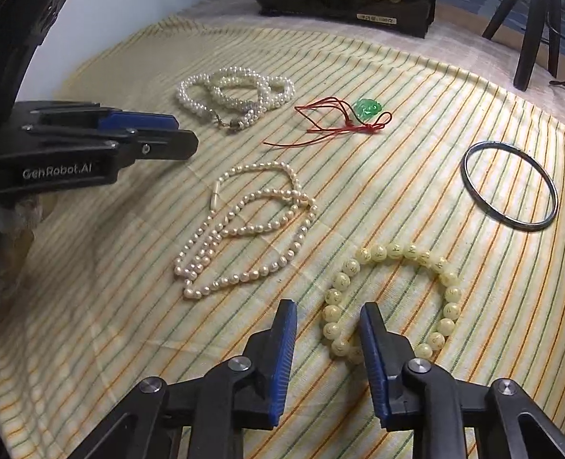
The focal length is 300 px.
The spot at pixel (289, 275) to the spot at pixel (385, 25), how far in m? 0.305 m
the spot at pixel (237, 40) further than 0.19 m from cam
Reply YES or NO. YES
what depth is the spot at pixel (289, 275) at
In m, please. 0.134 m
